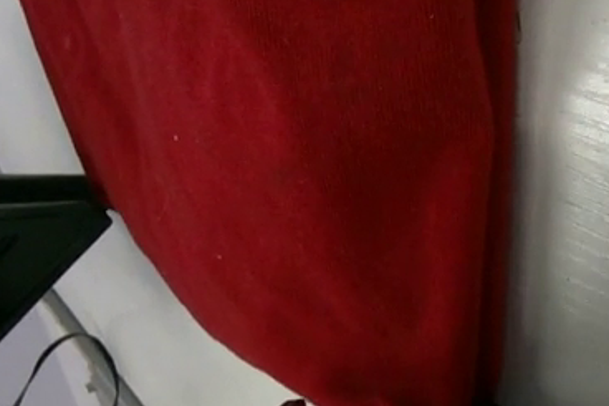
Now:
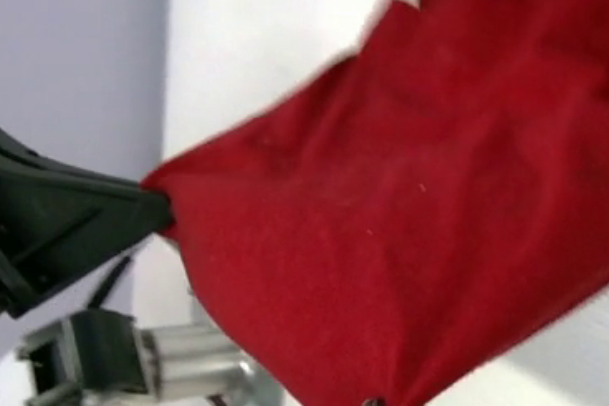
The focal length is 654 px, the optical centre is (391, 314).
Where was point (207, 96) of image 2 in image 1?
hidden
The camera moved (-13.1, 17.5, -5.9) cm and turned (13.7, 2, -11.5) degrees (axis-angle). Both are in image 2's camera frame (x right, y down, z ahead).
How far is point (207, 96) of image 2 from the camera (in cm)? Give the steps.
Same point in image 1: hidden, so can't triangulate
Estimated depth ≈ 59.7 cm
